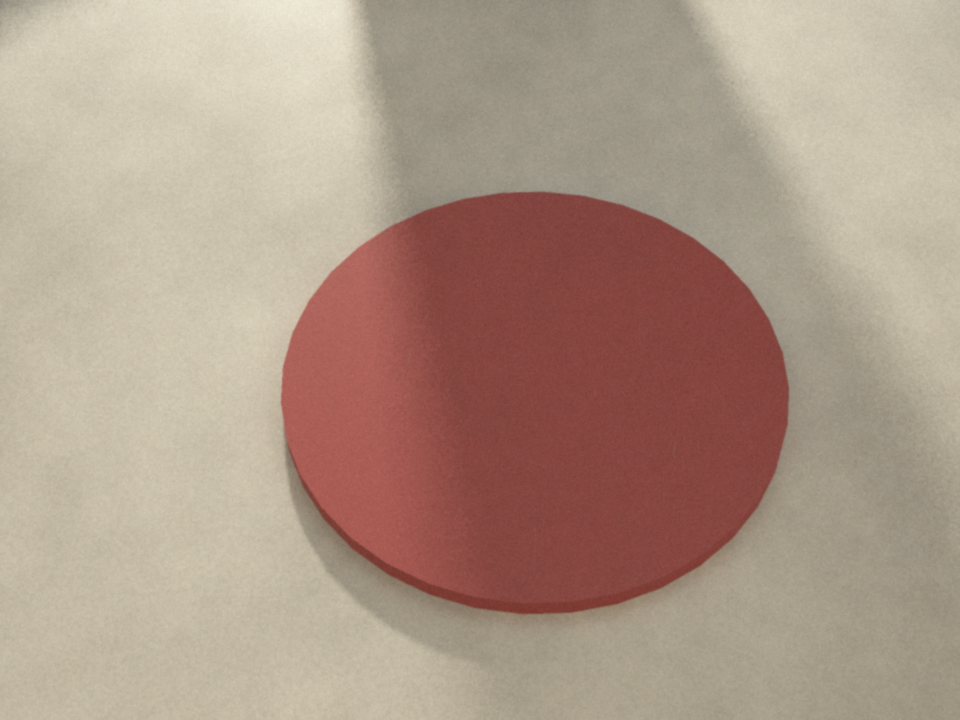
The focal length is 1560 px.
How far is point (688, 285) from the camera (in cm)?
30.7
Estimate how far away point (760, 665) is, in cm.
26.3
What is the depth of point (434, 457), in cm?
28.4
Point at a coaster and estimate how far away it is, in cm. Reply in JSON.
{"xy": [534, 402], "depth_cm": 29.1}
